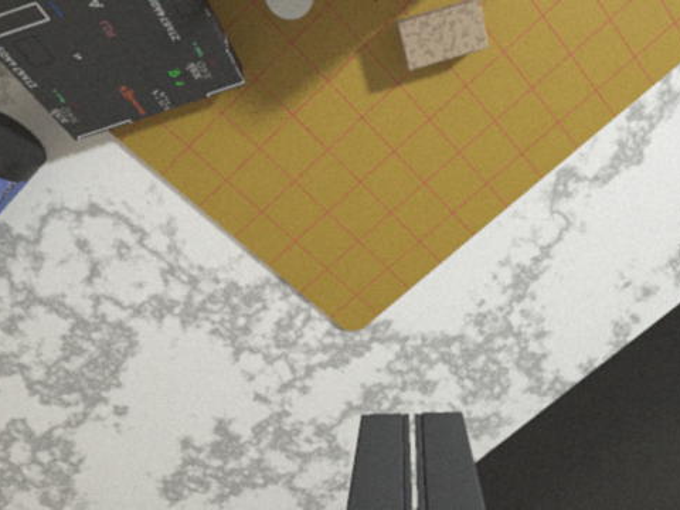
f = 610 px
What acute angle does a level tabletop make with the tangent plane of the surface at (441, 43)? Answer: 0°
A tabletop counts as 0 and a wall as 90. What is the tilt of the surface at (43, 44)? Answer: 30°
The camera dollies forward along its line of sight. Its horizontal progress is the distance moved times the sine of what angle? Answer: 26°
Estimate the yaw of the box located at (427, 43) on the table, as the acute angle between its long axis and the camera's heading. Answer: 78°
